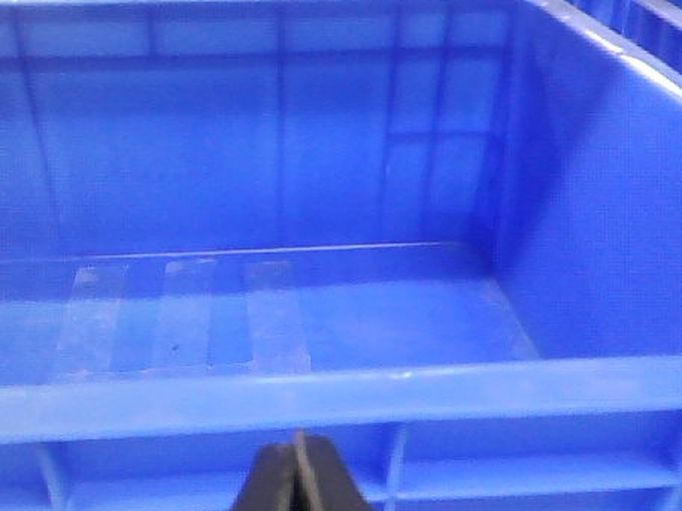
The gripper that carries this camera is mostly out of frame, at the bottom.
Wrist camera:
Input: find the forward offset of the crate at column 135, row 236 from the fingertips along the gripper's axis
Tell me briefly.
Output: The crate at column 135, row 236 is 13.3 in ahead.
Input: With respect to the gripper, is the crate at column 135, row 236 located on the left or on the right? Tell me briefly.
Output: Confirmed: left.
